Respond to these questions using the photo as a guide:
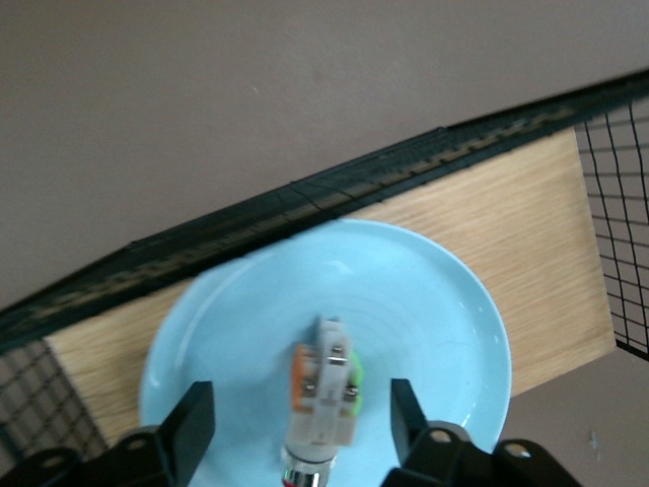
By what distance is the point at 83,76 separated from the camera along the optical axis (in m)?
0.31

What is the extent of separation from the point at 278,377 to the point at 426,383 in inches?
3.12

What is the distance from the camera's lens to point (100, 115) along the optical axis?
313mm

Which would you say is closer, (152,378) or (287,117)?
(152,378)

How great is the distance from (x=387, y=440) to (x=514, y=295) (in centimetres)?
10.7

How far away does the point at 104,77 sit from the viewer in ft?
1.01

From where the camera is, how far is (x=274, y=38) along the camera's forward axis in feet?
1.06

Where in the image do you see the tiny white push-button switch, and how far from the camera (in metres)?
(323,402), 0.175 metres

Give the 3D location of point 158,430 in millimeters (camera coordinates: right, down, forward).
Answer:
(-51, 55, 118)

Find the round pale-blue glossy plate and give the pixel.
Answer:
[435,304]

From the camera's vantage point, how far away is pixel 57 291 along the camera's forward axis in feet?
0.91

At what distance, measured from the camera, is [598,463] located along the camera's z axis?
469mm

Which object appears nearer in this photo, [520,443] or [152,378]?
[520,443]

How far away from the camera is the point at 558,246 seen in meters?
0.22

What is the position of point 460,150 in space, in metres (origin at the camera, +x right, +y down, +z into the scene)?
(0.067, -0.049, 0.197)

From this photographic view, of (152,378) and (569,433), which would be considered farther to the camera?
(569,433)

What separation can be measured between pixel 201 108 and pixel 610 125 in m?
0.39

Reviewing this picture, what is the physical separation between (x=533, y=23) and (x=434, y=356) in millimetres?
328

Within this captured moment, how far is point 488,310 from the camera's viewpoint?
7.84 inches
